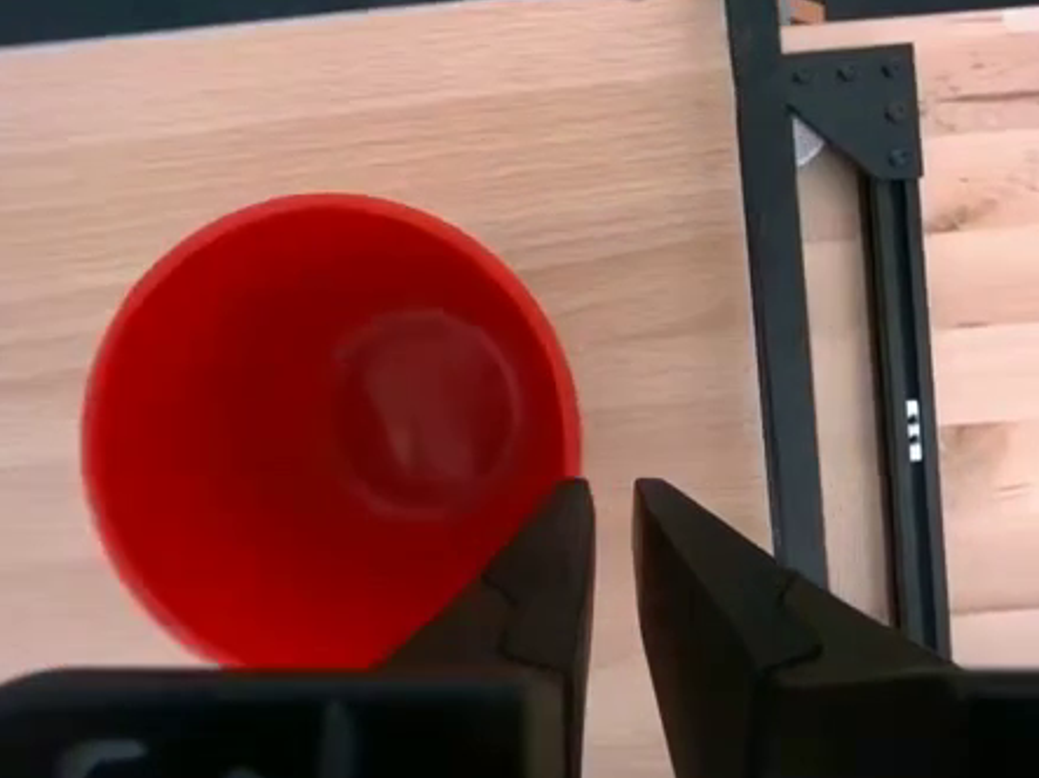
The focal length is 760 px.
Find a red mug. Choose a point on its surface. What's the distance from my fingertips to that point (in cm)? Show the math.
Where the fingertips would meet: pixel (624, 507), depth ≈ 10.9 cm
Red mug: pixel (329, 422), depth ≈ 20.2 cm
Forward = object depth − fingertip depth = 20.2 − 10.9 = 9.3 cm
Right of the fingertips ≈ -6.9 cm
Down from the fingertips ≈ -0.6 cm
Total distance = √(forward² + right² + down²) = √(9.3² + (-6.9)² + (-0.6)²) = 11.6 cm
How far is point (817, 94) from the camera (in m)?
0.339
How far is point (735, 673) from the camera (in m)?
0.066
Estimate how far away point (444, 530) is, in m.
0.207
